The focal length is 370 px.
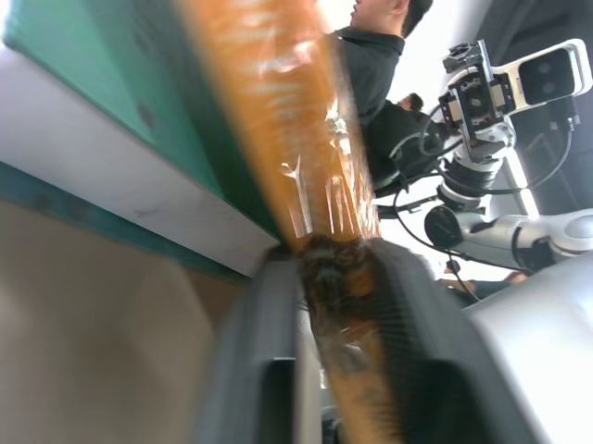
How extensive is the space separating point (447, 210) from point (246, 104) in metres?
0.446

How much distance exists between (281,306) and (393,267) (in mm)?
26

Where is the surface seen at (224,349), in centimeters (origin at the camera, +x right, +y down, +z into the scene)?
(-1.2, 2.2, 6.3)

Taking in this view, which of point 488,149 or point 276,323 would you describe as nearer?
point 276,323

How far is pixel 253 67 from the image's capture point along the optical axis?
78mm

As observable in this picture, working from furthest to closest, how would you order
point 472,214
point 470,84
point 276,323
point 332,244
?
point 472,214, point 470,84, point 332,244, point 276,323

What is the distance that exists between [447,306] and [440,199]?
1.457 ft

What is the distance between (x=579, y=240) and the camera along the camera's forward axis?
36.8 cm

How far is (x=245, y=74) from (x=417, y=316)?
0.060 meters

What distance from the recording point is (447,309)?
0.068 meters

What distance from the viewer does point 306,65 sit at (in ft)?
0.260

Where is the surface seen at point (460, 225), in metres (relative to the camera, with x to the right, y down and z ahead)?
(0.211, 0.002, 0.471)

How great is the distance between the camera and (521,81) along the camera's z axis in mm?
317

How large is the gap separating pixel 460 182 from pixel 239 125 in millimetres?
429

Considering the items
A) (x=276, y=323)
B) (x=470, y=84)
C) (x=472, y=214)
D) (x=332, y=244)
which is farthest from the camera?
(x=472, y=214)

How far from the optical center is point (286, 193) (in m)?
0.088

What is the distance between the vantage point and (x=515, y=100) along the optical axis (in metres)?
0.321

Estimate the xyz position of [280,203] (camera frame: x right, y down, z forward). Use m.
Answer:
(-0.004, -0.005, 0.088)

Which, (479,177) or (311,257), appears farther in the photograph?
(479,177)

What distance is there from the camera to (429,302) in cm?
6.8

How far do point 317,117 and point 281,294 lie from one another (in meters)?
0.041

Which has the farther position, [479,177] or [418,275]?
[479,177]

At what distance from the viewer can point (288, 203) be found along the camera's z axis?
0.089 meters
